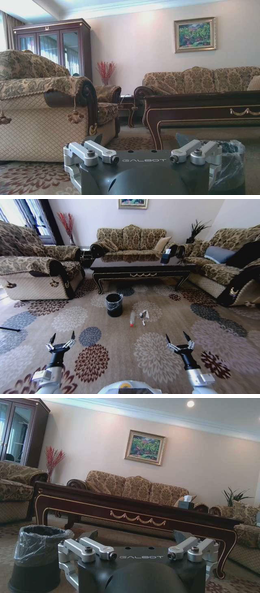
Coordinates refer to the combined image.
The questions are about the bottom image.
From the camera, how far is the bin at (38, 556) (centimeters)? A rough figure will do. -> 69
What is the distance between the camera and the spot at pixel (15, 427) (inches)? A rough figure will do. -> 119
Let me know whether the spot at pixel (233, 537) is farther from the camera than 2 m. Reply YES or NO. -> NO
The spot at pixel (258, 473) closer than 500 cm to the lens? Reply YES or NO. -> YES
